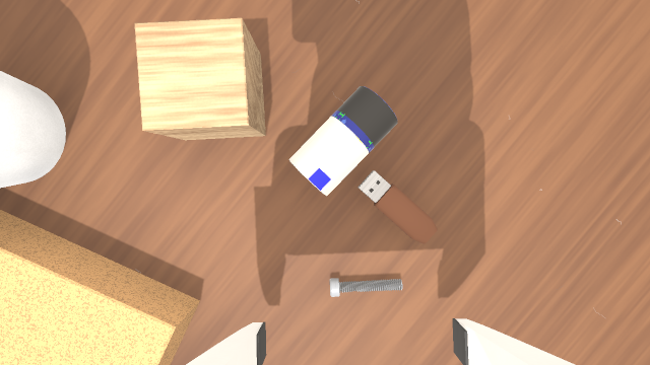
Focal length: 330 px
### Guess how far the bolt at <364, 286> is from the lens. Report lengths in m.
Roughly 0.171 m.

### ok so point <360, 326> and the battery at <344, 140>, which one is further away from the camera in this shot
Point <360, 326>.

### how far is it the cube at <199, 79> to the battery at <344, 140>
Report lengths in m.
Roughly 0.065 m.

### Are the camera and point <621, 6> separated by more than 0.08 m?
Yes.

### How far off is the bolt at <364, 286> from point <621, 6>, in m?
Roughly 0.201 m.

